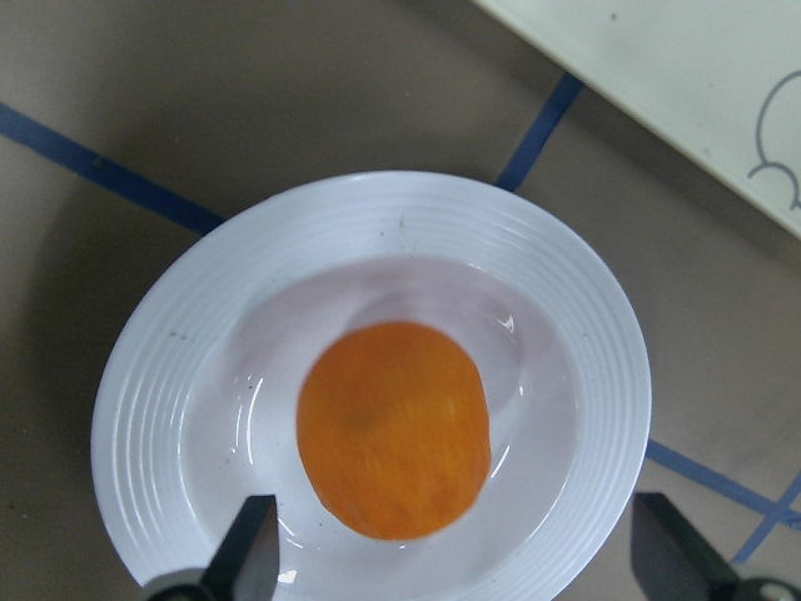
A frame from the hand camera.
### Gripper fingertips — closer to the plate at (338, 256) or the orange at (393, 420)?
The orange.

